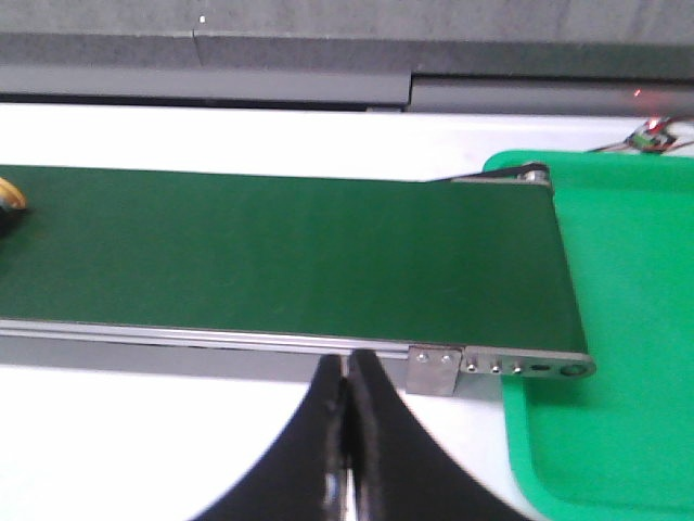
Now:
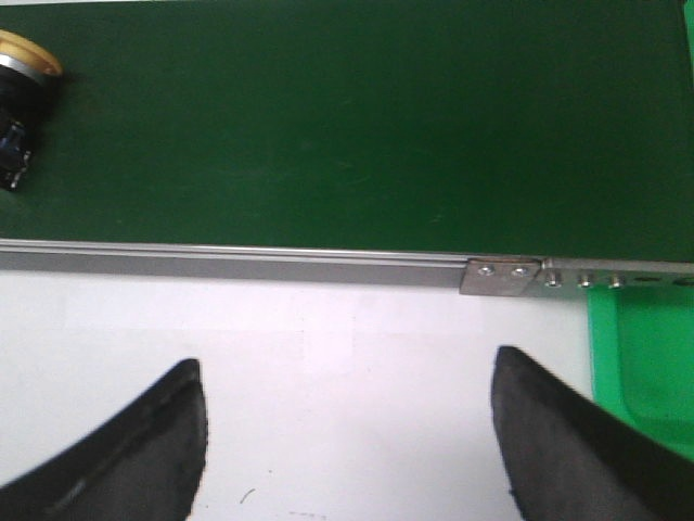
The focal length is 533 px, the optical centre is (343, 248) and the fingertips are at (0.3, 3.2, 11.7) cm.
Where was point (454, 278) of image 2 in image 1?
[400, 373]
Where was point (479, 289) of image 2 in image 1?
[420, 386]
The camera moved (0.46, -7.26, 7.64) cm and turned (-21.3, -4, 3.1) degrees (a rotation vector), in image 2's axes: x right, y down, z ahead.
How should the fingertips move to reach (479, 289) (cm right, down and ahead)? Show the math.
In image 1: (420, 386)
Lens distortion: small
Corrected for the turn = (420, 386) rotated by (21.3, 4, -3.1) degrees = (458, 180)
Parallax in y = 180 - 289 = -109 px
Pixels from centre = 180 - 248 = -68 px
Depth = (focal length * move down - pixels from centre * move ahead) / parallax = (533 * (-7.26) - (-68) * 7.64) / (-109) = (-3869.58 - (-519.52)) / (-109) = -3350.06 / (-109) = 30.7 cm
Right of the camera = (x - centre x) * depth / focal length = (479 - 343) * 30.7 / 533 = 7.8 cm
Down from the camera = (y - centre y) * depth / focal length = (289 - 248) * 30.7 / 533 = 2.4 cm
Offset = (right, down, depth) - fingertips = (7.8, 2.4, 30.7) - (0.3, 3.2, 11.7) = (7.5, -0.8, 19.0) cm
Between the fingers? no
